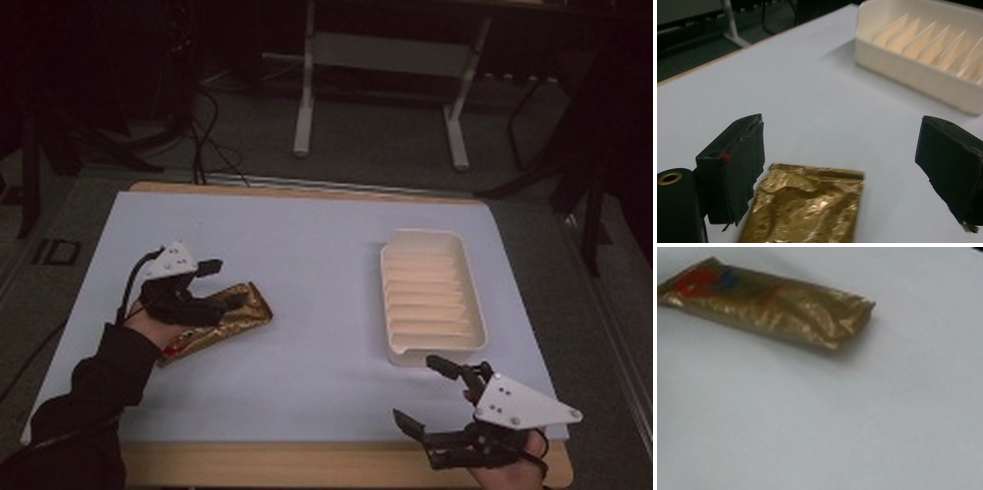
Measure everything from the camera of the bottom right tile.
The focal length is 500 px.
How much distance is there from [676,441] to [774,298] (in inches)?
6.44

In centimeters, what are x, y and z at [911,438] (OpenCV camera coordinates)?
(6.2, 4.9, 34.6)

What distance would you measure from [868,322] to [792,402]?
13.6 centimetres

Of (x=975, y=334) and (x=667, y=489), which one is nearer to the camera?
(x=667, y=489)

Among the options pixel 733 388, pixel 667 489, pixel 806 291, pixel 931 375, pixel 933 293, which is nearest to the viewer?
pixel 667 489

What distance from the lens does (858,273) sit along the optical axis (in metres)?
0.55

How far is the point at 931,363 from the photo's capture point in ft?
1.38

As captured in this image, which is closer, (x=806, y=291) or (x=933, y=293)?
(x=806, y=291)

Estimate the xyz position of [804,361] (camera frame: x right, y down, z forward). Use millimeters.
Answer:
(-14, -6, 407)

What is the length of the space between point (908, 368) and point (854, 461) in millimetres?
117

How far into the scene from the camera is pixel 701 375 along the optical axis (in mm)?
383

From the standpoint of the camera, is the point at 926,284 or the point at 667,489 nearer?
the point at 667,489

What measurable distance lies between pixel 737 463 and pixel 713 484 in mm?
22

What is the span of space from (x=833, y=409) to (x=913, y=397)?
0.06 meters

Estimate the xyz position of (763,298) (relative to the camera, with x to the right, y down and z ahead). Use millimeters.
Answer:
(-50, -62, 433)

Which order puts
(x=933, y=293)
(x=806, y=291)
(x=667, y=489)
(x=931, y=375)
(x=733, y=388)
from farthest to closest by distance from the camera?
(x=933, y=293)
(x=806, y=291)
(x=931, y=375)
(x=733, y=388)
(x=667, y=489)

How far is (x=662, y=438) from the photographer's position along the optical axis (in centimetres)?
32.6

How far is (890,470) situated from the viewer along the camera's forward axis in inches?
12.61

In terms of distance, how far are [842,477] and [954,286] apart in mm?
305

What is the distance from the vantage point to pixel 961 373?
414mm

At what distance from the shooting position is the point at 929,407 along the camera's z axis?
375 millimetres

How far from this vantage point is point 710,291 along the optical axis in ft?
1.46

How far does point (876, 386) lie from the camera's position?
39.0cm
